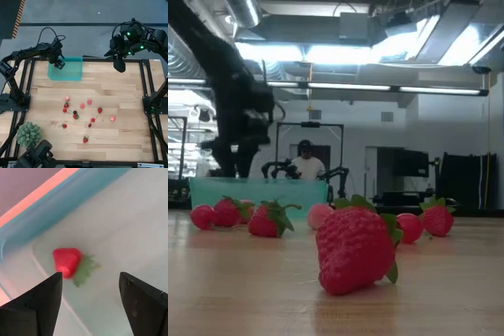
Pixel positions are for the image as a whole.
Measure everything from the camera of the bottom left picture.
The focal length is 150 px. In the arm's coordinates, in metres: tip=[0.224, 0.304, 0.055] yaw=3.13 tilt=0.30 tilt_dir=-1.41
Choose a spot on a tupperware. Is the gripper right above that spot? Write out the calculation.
Tupperware: at (151, 224)
Going straight down, the gripper lands at: (90, 267)
Error right in the picture ~ 0.067 m
Error up in the picture ~ 0.048 m
Picture right, in the arm's axes = (cos(yaw), sin(yaw)) = (cos(3.13), sin(3.13)) = (-1.000, 0.012)
Picture up, in the arm's axes = (-sin(yaw), cos(yaw)) = (-0.012, -1.000)
Move = error right * picture right + error up * picture up = 0.067 * (-1.000, 0.012) + 0.048 * (-0.012, -1.000) = (-0.068, -0.047) m
New position = tip + move = (0.224, 0.304) + (-0.068, -0.047) = (0.156, 0.257) m
Length of the move = sqrt((-0.068)**2 + (-0.047)**2) = 0.083 m
Lined up (within 0.02 m)? 0.083 >= 0.02, so no
